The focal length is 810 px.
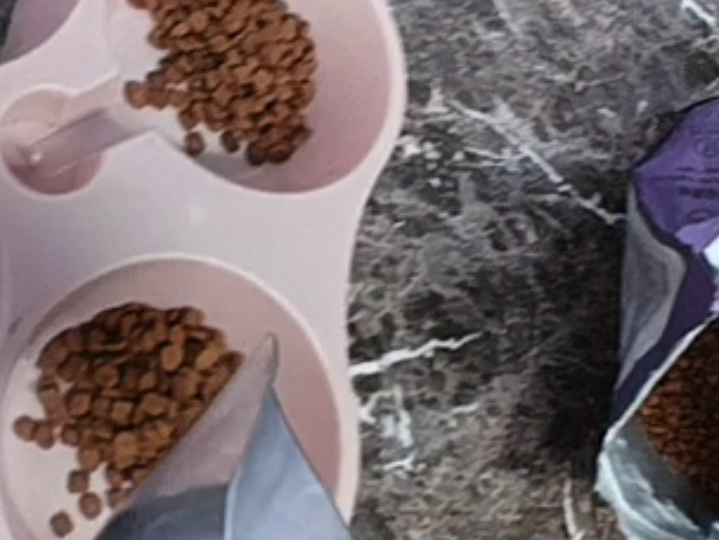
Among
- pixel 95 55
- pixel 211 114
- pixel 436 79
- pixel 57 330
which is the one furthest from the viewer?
pixel 436 79

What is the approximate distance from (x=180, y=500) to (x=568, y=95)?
1.441 ft

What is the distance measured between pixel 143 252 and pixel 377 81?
0.13 metres

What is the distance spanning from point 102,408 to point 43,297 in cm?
6.1

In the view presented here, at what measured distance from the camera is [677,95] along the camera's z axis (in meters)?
0.59

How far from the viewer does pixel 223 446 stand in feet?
0.38

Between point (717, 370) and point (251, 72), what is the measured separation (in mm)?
354

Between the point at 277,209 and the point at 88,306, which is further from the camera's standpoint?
the point at 277,209

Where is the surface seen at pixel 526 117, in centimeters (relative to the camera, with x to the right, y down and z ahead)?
(9.7, -8.8, 46.0)

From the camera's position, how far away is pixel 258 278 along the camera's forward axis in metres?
0.27

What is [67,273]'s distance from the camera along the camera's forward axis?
226 mm

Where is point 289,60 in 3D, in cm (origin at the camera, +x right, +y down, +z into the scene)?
(-2.7, -8.5, 32.3)

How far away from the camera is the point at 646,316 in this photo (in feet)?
1.38

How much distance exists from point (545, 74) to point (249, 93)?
232 mm

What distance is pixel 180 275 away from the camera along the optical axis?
10.36 inches

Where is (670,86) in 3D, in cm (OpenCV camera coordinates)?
(24.0, -14.3, 58.8)

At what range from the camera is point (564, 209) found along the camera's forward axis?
46.7 centimetres

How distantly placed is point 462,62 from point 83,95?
9.63 inches

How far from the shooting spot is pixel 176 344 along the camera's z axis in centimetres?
27.2

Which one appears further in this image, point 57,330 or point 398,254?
point 398,254

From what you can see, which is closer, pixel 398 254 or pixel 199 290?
pixel 199 290

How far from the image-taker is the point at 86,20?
243 millimetres

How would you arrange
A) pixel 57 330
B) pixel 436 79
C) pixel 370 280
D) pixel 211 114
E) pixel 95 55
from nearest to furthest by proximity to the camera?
pixel 95 55 → pixel 57 330 → pixel 211 114 → pixel 370 280 → pixel 436 79
